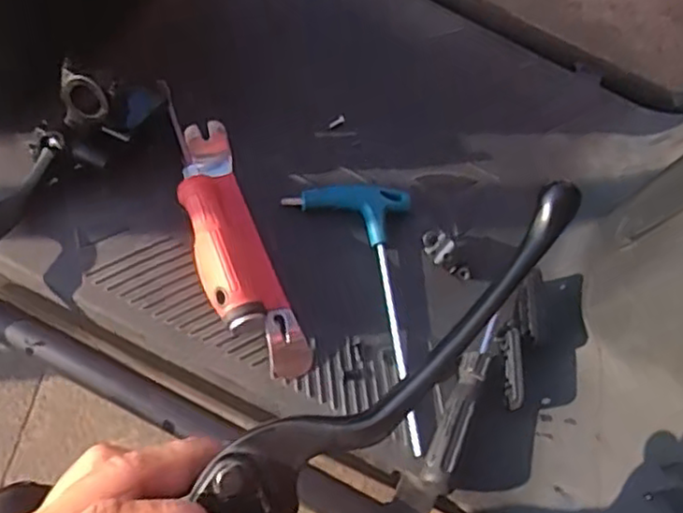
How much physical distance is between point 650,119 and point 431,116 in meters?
0.204

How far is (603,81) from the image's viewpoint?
64.2 centimetres

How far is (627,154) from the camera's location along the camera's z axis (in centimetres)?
58.3

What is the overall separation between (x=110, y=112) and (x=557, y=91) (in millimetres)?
385

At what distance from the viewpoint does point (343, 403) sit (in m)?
0.457

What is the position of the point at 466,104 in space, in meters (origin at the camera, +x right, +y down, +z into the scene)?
(0.107, -0.130, 0.589)

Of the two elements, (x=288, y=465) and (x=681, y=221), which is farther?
(x=681, y=221)

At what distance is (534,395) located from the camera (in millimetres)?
468

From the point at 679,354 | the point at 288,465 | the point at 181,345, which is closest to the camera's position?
the point at 288,465

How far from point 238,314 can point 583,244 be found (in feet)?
0.873

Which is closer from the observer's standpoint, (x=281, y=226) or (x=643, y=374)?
(x=643, y=374)

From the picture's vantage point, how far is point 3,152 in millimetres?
489

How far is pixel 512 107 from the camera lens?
0.595 m

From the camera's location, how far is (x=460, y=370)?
463 mm

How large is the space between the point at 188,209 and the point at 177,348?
0.312 ft

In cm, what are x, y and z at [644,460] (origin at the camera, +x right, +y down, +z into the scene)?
(18.2, 12.2, 41.5)

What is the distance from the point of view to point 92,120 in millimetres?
450

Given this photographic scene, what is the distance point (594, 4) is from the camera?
1066 millimetres

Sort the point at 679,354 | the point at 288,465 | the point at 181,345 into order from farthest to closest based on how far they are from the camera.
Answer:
the point at 181,345 → the point at 679,354 → the point at 288,465

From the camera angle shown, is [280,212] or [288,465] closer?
[288,465]

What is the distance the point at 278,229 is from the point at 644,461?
28.1cm

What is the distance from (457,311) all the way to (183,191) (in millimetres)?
213

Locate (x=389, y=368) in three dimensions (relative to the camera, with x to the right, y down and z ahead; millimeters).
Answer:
(33, 76, 471)
